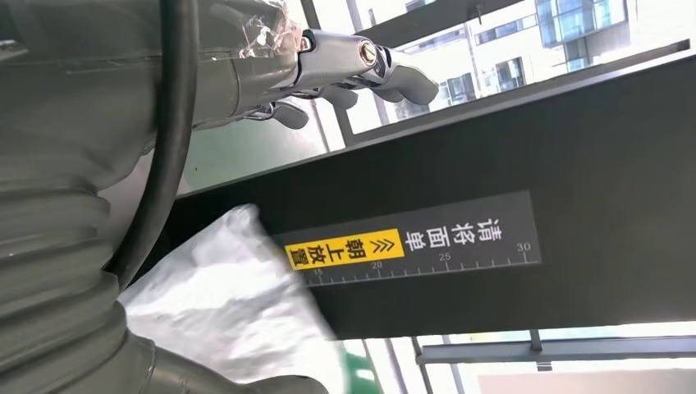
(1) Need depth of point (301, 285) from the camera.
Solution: About 259 mm.
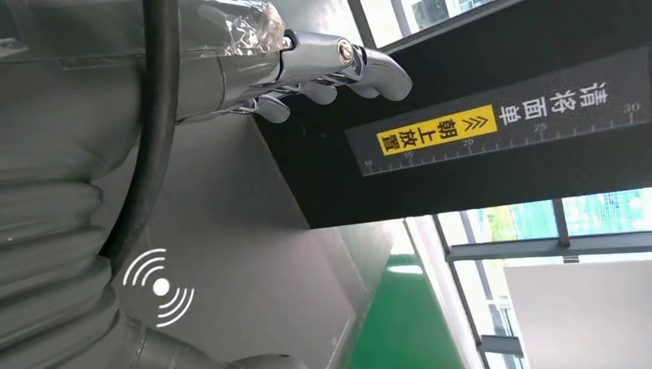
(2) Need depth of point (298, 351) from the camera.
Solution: About 303 mm.
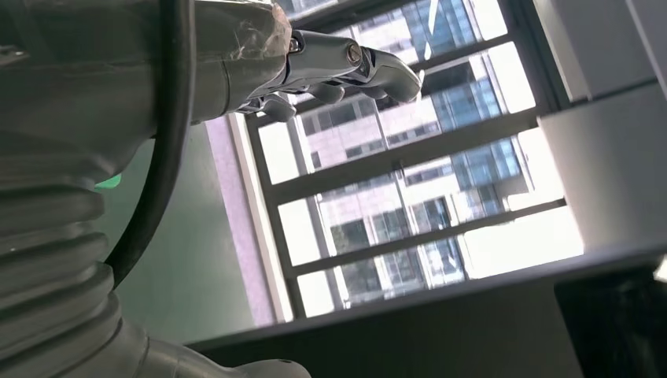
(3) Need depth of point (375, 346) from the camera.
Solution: About 206 mm.
